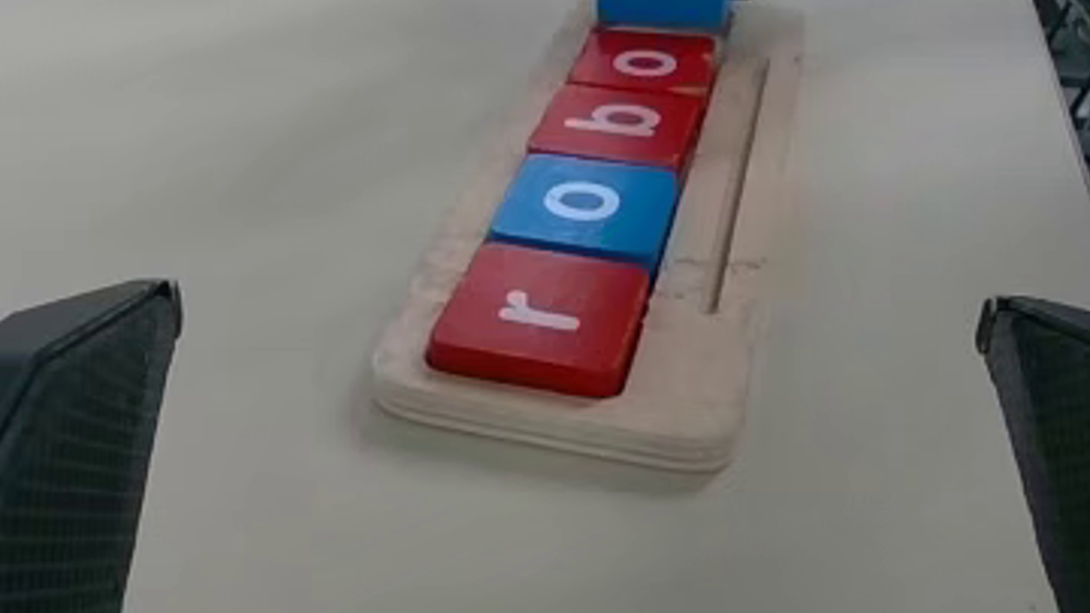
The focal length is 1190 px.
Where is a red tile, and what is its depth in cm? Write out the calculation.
Position in the image: (535, 318)
Opposite edges: (446, 302), (634, 335)
Apparent size = √((634 - 446)² + (335 - 302)²) = 191 px
Physical size ≈ 3.0 cm
Depth = focal length × physical size / apparent size = 1190 × 3.0 / 191 = 18.7 cm
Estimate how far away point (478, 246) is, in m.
0.21
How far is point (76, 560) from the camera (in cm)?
7.8
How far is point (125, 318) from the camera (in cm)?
8.8
